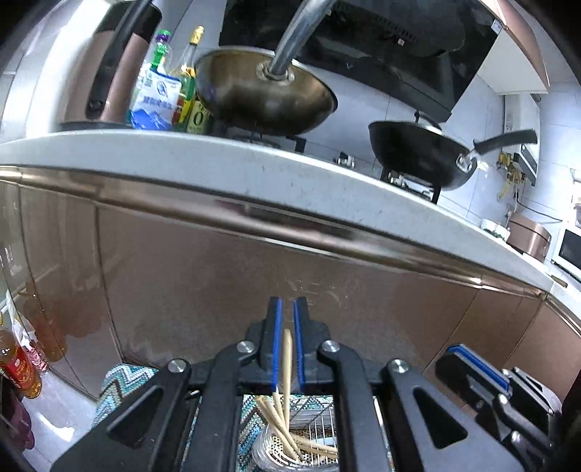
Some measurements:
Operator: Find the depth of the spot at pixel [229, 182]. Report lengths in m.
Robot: About 0.183 metres.
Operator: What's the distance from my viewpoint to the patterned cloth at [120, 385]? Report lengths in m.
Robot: About 0.210 metres.
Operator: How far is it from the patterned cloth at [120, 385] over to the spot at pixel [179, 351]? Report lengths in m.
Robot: About 0.124 metres.
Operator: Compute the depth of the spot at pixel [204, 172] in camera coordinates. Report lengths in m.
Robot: About 0.178 metres.
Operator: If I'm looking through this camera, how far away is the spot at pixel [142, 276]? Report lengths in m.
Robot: About 0.218 metres.
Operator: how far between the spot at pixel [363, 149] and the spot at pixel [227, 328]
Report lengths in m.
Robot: About 0.732 metres.
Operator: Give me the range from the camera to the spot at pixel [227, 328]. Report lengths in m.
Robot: About 0.250 metres.
